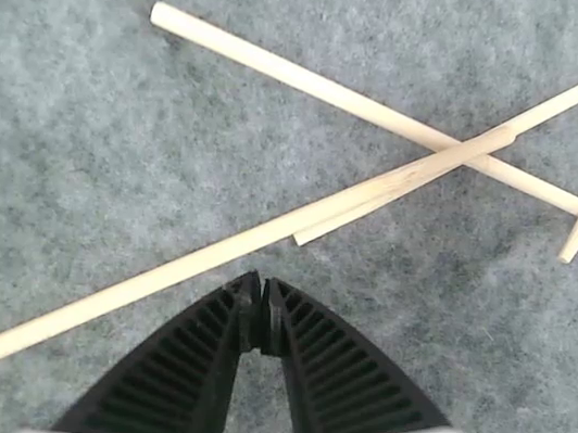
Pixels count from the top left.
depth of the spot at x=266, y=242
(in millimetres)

140 mm

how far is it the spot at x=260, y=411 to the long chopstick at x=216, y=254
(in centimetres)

4.8 cm

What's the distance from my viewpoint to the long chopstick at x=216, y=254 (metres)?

0.137 m

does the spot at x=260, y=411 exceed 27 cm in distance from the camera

No

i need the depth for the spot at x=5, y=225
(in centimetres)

12.6 cm

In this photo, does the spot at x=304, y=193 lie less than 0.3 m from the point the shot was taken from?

Yes

